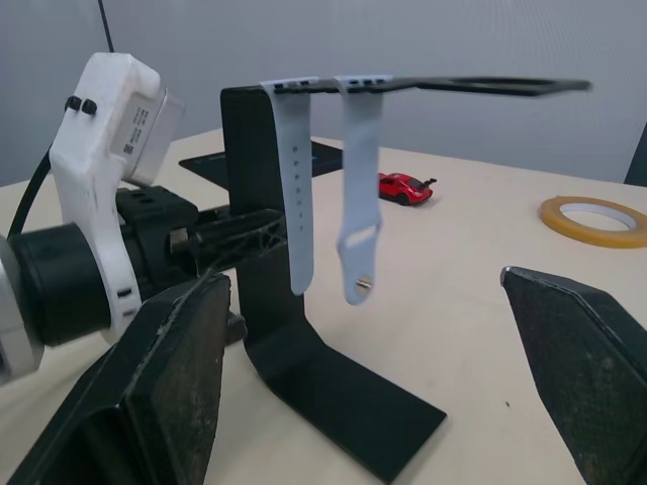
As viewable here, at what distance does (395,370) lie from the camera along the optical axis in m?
0.257

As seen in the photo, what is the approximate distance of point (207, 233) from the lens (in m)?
0.172

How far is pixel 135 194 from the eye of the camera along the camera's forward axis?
0.578ft

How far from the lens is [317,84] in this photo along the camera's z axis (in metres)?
0.150

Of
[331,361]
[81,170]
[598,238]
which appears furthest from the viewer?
[598,238]

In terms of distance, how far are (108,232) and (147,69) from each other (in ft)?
0.204

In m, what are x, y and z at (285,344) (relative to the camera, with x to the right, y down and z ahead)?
(-0.024, 0.067, 0.262)

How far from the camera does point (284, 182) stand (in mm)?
174

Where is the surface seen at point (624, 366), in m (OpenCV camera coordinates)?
(0.046, 0.019, 0.061)

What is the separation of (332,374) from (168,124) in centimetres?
17.1

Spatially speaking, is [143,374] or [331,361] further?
[331,361]

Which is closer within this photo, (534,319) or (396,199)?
(534,319)

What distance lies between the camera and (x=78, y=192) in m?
0.149

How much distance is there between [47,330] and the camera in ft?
0.480

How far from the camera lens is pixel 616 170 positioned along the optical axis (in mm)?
678

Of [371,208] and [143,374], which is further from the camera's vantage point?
[371,208]

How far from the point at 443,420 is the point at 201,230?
16.4cm

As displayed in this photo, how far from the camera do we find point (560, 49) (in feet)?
2.165

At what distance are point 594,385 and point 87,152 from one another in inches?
6.39

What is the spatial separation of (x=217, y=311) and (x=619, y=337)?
74mm

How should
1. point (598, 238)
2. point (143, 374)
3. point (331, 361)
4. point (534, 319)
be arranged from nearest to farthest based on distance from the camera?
point (143, 374), point (534, 319), point (331, 361), point (598, 238)

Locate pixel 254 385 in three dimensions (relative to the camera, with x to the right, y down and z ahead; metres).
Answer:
(-0.042, 0.088, 0.245)
